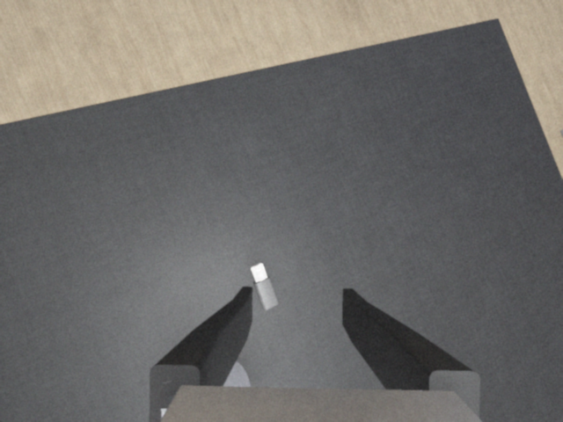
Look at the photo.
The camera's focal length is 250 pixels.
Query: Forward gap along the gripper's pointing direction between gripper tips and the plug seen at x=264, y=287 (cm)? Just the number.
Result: 8.2
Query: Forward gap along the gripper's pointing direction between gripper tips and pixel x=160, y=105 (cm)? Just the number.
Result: 8.6
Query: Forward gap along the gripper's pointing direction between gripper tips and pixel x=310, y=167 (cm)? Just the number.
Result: 12.6
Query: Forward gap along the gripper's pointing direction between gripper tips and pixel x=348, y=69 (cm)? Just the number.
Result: 15.8
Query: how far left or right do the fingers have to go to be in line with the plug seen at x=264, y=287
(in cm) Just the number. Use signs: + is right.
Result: -2.7
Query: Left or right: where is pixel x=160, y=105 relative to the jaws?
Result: left
